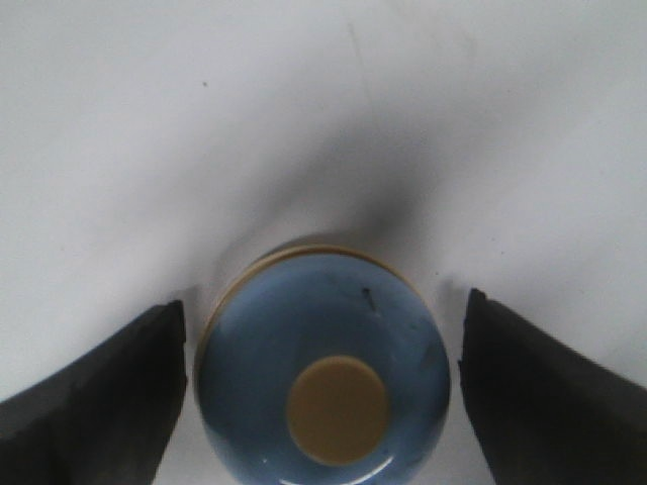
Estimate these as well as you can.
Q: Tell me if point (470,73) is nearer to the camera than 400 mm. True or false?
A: True.
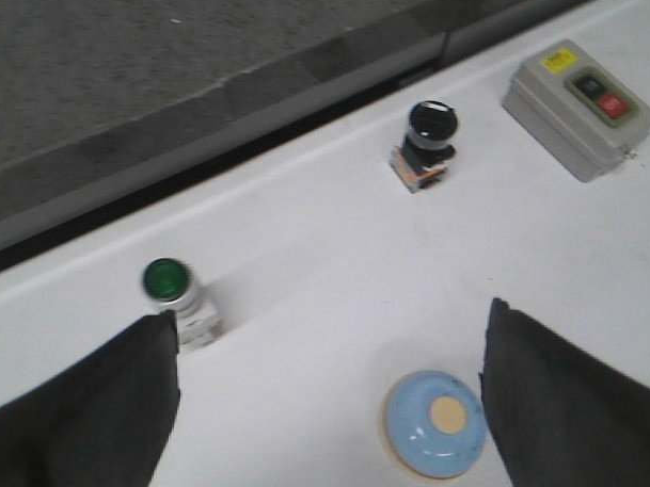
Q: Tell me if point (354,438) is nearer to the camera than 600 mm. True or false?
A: True.
